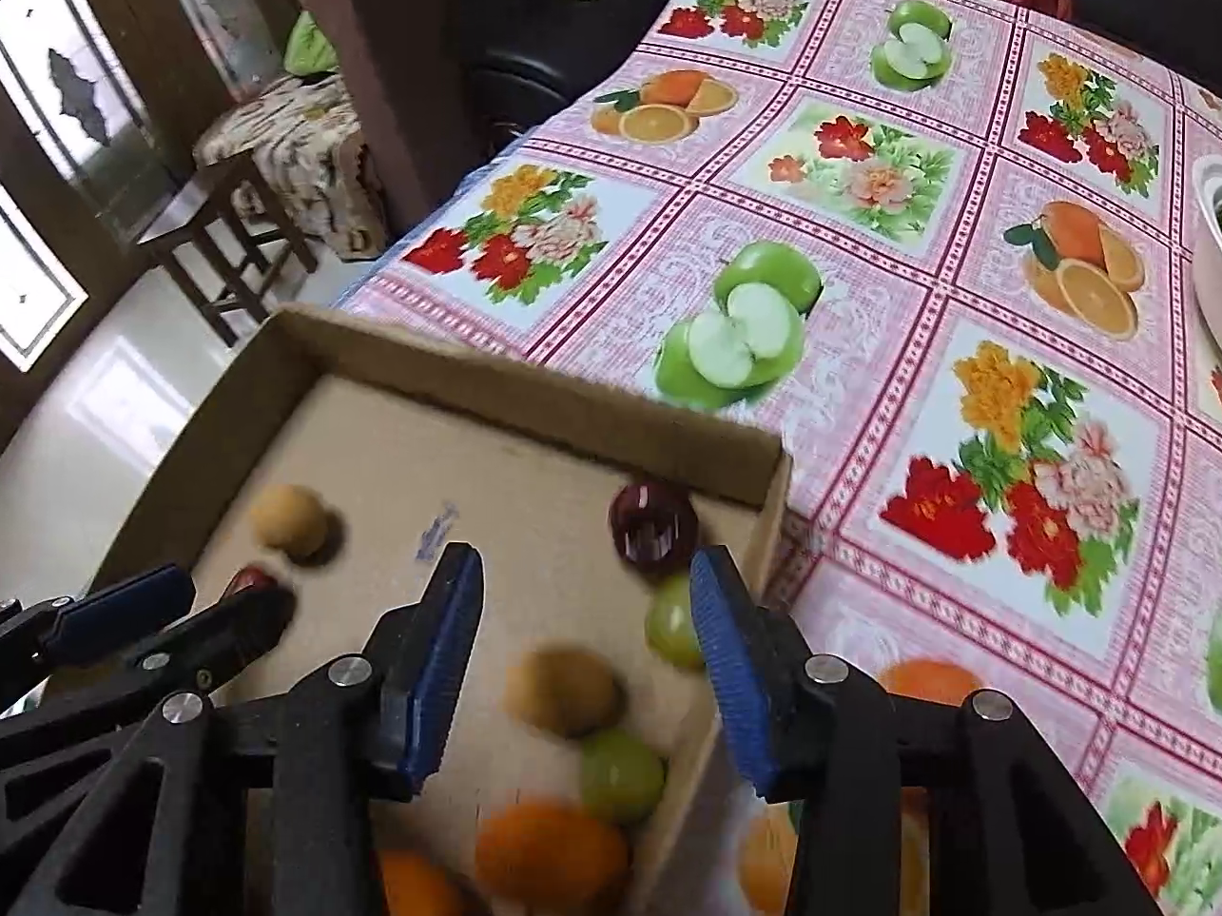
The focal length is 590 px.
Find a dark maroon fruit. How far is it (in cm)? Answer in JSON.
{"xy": [653, 525], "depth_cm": 16.0}
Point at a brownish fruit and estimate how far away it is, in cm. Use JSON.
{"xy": [563, 691], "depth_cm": 13.4}
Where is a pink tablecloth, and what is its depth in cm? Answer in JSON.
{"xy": [929, 325], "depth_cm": 19.5}
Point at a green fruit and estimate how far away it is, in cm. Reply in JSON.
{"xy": [620, 772], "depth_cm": 12.3}
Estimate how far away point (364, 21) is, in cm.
89.6
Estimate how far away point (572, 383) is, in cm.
16.9
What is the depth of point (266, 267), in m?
1.700
